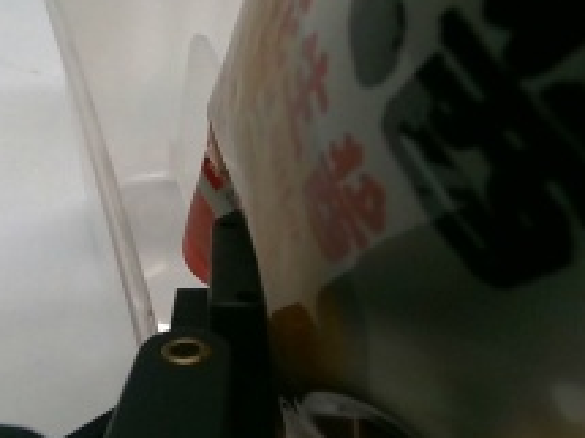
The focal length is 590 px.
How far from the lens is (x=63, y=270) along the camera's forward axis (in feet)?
0.590

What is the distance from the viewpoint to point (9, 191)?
19.1cm

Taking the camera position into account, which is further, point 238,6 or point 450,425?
point 238,6

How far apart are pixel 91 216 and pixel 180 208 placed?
0.031 m

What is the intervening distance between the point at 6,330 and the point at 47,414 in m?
0.029

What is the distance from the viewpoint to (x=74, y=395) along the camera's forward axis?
158 mm

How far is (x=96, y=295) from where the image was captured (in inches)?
7.00

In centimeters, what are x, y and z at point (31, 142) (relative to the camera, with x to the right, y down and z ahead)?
(-9.5, -2.8, 20.6)

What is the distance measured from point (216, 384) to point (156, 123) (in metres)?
0.142

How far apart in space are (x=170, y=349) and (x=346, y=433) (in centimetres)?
2.4

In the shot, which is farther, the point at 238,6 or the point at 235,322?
the point at 238,6

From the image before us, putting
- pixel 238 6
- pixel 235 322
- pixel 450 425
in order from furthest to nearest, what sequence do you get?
pixel 238 6 > pixel 235 322 > pixel 450 425

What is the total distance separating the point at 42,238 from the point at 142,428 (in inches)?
5.63

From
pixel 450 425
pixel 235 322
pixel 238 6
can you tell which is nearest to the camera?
pixel 450 425

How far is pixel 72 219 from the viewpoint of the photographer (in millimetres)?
192

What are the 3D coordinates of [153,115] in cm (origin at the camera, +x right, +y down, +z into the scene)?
(-4.6, -3.4, 19.1)

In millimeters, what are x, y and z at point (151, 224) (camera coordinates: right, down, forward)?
(-49, 2, 199)

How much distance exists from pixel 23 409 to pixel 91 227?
6.3 centimetres

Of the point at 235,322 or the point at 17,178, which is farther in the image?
the point at 17,178

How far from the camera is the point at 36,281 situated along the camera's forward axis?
0.175 m

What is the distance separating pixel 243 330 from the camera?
0.083m

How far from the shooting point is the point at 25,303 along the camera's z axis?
0.170m

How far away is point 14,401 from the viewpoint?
15.3cm
